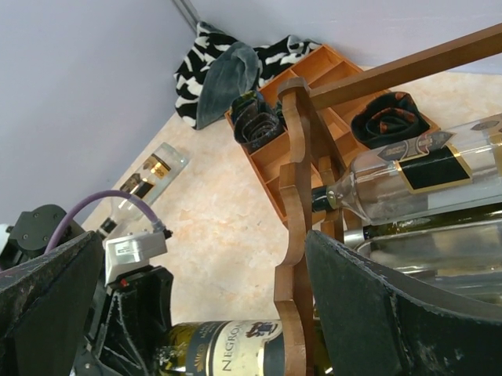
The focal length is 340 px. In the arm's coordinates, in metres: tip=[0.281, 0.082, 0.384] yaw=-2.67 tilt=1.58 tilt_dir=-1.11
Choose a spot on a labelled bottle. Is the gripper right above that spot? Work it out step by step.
Labelled bottle: at (467, 166)
Going straight down, the gripper lands at: (299, 323)
Gap right in the picture ≈ 0.154 m
Gap up in the picture ≈ 0.121 m
Picture right, in the arm's axes = (cos(yaw), sin(yaw)) = (cos(-2.67), sin(-2.67)) = (-0.891, -0.454)
Picture up, in the arm's axes = (-sin(yaw), cos(yaw)) = (0.454, -0.891)
Move = gap right × picture right + gap up × picture up = 0.154 × (-0.891, -0.454) + 0.121 × (0.454, -0.891) = (-0.082, -0.178) m
New position = tip + move = (0.281, 0.082) + (-0.082, -0.178) = (0.199, -0.096) m
Distance to move = √((-0.082)² + (-0.178)²) = 0.196 m
Lined up (within 0.02 m)? 0.196 ≥ 0.02, so no
